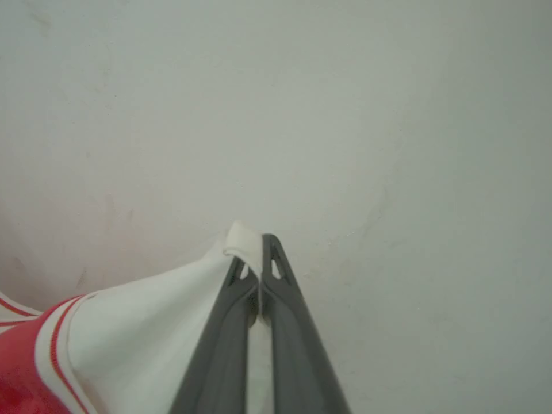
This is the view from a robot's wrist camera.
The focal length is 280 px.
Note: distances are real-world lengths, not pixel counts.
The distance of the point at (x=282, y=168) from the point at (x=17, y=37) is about 215 millimetres.
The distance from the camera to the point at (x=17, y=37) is 186 millimetres.
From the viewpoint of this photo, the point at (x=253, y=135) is 215 millimetres away.
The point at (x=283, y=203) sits 233 millimetres from the camera.
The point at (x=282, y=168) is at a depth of 223 millimetres.
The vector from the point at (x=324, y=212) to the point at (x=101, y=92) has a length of 194 millimetres.
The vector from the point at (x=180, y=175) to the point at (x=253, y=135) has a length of 66 millimetres.
